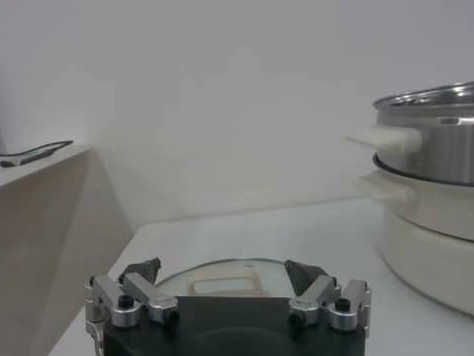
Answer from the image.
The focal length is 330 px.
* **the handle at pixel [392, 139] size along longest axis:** 8.1 cm
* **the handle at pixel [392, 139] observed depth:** 34.0 cm
